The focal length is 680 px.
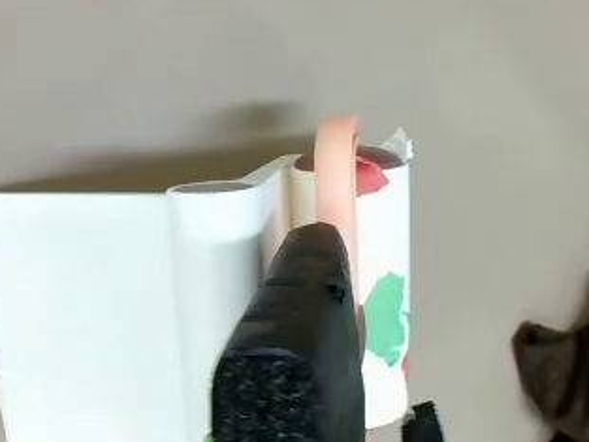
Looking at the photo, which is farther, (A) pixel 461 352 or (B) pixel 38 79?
(A) pixel 461 352

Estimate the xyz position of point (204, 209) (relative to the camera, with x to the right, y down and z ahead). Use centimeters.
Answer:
(-2.3, -0.3, 17.7)

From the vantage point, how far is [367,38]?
29.5 centimetres

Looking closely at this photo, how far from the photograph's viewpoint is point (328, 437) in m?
0.104

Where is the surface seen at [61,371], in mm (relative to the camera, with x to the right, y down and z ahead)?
(-79, 51, 220)

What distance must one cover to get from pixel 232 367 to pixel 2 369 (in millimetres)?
165

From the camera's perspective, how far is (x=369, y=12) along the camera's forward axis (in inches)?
11.53

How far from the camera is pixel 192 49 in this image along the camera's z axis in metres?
0.256

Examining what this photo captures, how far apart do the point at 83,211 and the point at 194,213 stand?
0.160 feet

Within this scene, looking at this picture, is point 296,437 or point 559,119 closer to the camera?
point 296,437

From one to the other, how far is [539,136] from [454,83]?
0.070 metres

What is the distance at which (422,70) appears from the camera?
1.025 ft

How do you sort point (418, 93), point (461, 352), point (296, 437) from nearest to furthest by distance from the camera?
point (296, 437)
point (418, 93)
point (461, 352)

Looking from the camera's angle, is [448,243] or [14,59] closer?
[14,59]

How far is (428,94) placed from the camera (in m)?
0.315

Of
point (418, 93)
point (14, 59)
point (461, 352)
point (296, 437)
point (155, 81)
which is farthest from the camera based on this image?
point (461, 352)

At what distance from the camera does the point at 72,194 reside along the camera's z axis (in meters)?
0.207

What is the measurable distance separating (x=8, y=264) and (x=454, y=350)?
23.0 cm

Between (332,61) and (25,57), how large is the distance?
12.8 centimetres

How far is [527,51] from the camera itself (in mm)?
346

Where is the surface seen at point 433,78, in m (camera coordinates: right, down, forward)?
(0.066, -0.068, 0.316)

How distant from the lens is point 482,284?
0.352 metres

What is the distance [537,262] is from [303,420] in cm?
30.4
